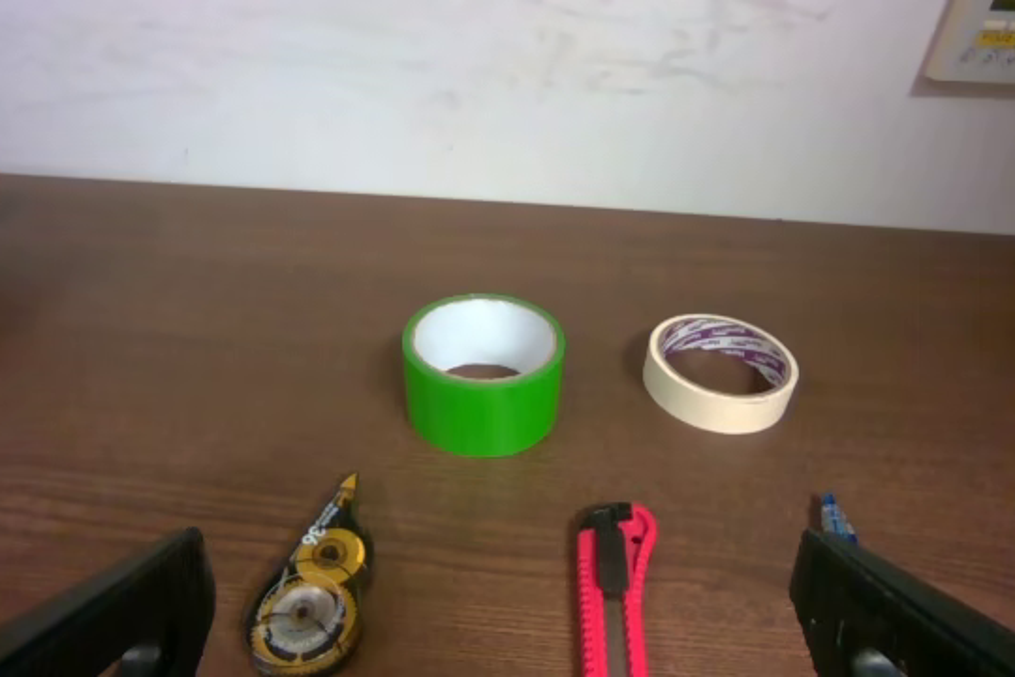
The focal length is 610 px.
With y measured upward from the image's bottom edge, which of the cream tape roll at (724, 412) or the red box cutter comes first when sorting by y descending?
The cream tape roll

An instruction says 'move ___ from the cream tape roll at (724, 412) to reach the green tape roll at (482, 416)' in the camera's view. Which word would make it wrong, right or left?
Right

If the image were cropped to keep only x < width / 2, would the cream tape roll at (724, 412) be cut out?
Yes

